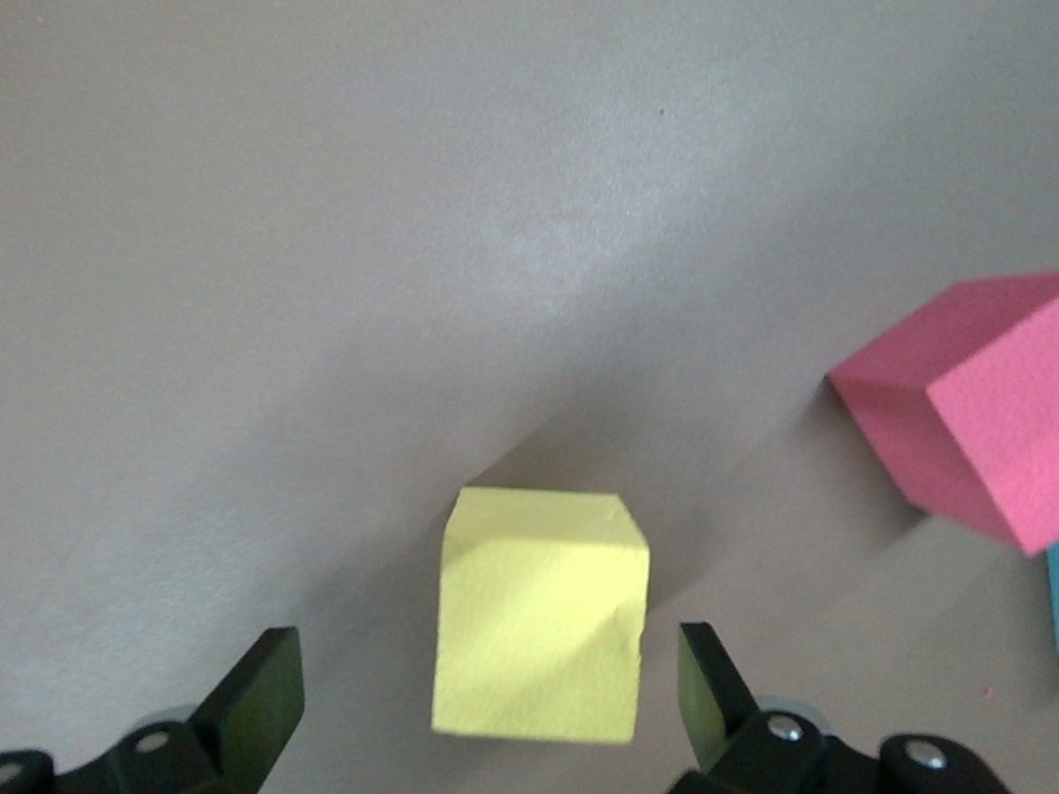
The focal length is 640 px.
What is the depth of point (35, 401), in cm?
23.3
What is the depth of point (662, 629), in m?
0.24
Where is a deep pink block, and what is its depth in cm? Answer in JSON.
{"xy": [950, 396], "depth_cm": 17.8}
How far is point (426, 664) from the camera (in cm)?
24.5
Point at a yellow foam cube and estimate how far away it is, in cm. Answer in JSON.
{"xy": [541, 611], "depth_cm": 17.6}
